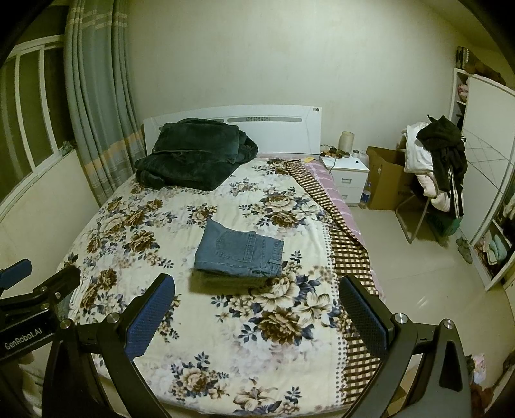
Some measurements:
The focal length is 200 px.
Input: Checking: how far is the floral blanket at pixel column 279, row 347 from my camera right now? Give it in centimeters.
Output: Approximately 55.4 centimeters.
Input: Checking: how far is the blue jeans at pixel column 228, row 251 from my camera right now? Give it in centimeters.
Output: Approximately 69.9 centimeters.
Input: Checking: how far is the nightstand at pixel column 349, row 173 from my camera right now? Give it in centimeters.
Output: Approximately 164.7 centimeters.
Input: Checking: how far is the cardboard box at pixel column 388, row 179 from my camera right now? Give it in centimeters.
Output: Approximately 158.1 centimeters.
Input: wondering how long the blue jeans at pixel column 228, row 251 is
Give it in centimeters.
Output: Approximately 30.8 centimeters.
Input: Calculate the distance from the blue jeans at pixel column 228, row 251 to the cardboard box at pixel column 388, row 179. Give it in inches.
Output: Approximately 67.9 inches.
